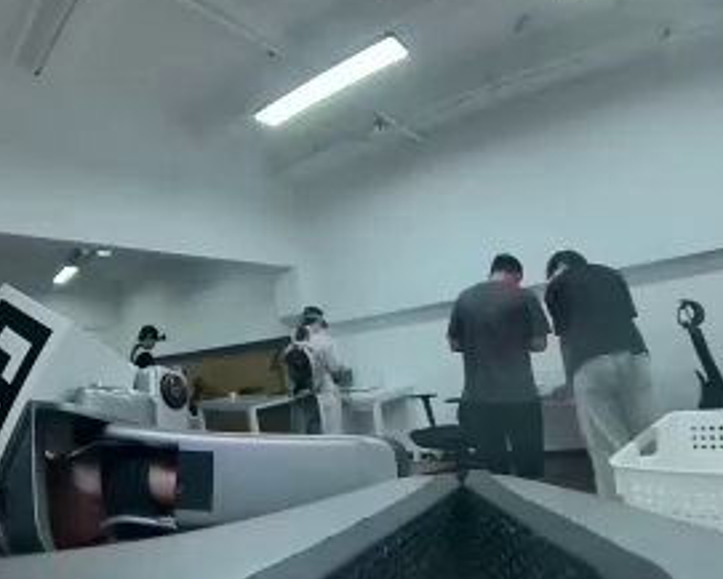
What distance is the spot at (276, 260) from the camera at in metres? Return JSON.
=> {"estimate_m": 4.16}
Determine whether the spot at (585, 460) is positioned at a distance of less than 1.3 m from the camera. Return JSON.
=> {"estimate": false}
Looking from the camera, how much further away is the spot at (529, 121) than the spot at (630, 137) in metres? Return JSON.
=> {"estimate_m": 0.52}
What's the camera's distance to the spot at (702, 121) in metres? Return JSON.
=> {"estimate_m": 2.12}
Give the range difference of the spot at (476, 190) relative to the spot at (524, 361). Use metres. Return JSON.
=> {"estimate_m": 1.28}
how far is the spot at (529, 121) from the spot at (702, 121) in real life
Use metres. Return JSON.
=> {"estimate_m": 1.39}
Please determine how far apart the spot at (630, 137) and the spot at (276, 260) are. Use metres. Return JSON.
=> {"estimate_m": 3.42}
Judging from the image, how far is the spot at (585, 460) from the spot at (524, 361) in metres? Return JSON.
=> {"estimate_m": 1.37}
